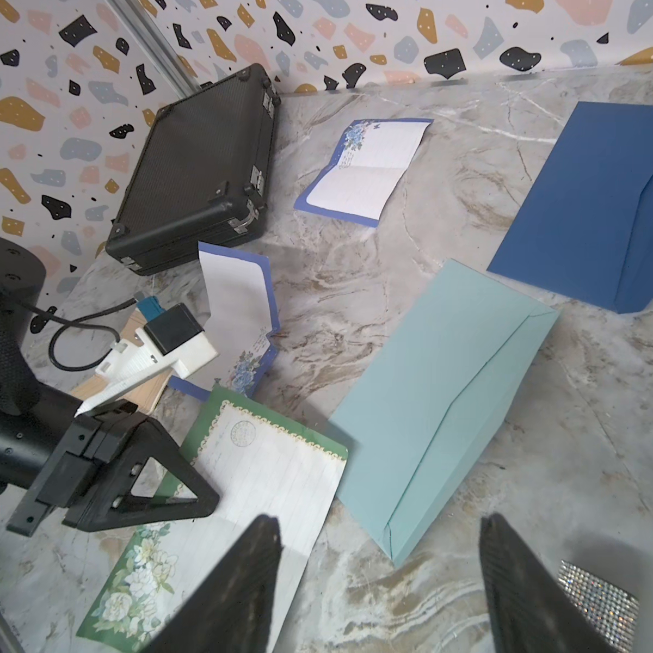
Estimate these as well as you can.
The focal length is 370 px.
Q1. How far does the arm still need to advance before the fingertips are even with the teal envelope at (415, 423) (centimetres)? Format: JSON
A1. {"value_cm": 17.2}

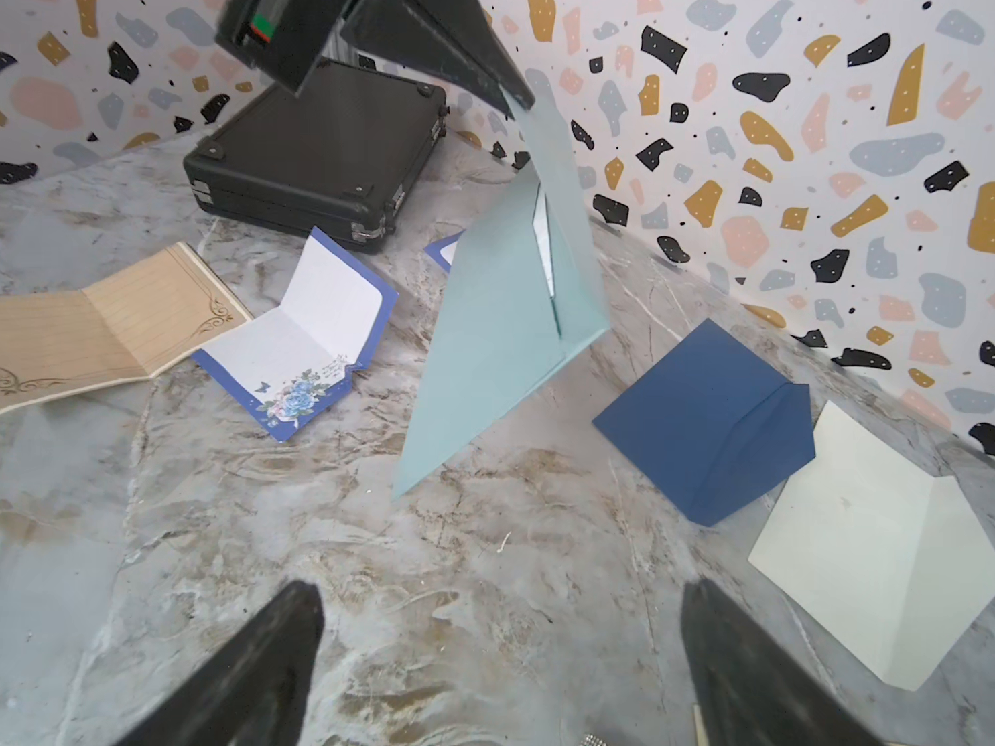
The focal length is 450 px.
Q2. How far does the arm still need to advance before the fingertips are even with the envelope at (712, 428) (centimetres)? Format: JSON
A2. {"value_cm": 29.8}

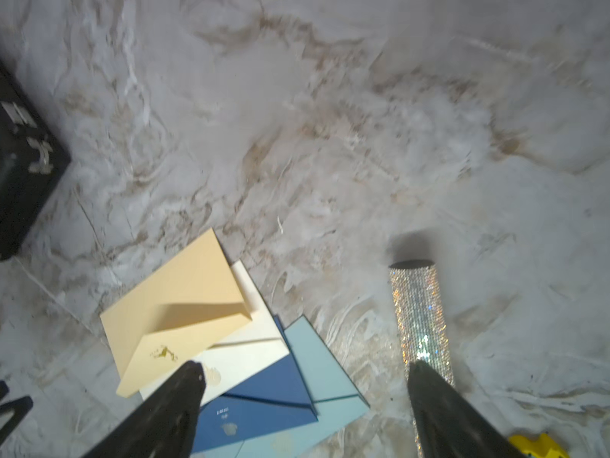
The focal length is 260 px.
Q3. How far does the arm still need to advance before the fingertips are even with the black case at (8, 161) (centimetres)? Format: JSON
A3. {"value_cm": 23.3}

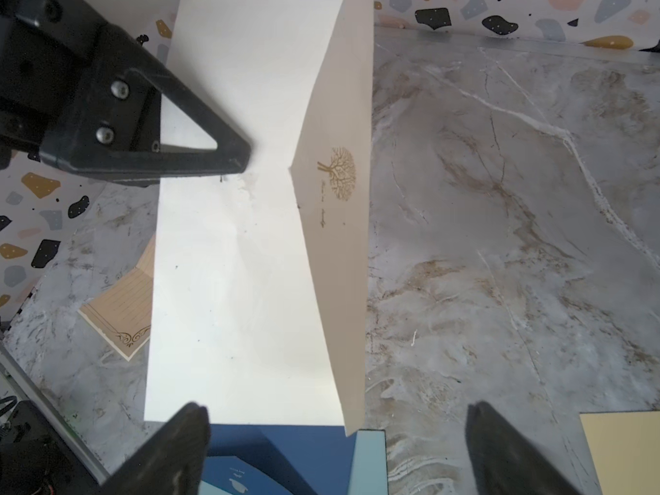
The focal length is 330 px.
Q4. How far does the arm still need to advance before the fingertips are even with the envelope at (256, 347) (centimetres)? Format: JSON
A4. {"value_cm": 6.0}

